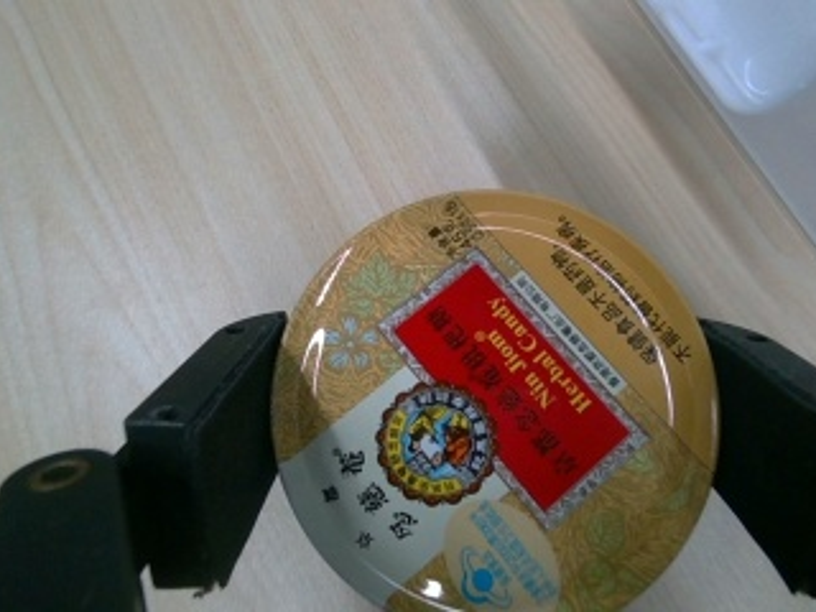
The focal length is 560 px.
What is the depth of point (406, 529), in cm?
7.8
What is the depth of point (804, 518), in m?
0.068
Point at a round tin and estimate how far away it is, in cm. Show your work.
Position in the image: (495, 386)
Opposite edges: (276, 400), (715, 400)
Apparent size = 715 - 276 = 439 px
Physical size ~ 6.4 cm
Distance = focal length * physical size / apparent size = 560 * 6.4 / 439 = 8.2 cm
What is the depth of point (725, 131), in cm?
14.8
